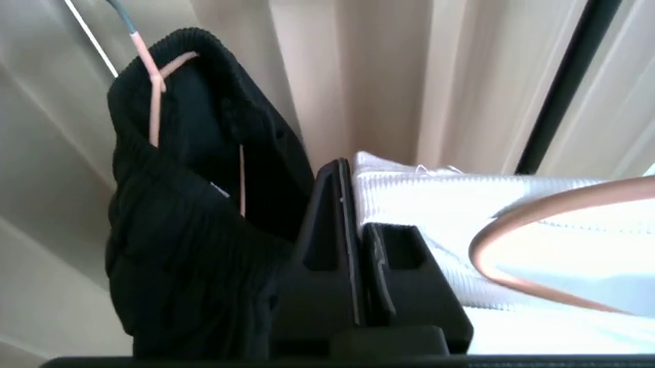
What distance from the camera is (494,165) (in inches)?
29.39

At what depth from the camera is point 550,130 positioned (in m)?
0.362

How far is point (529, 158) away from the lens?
15.62 inches
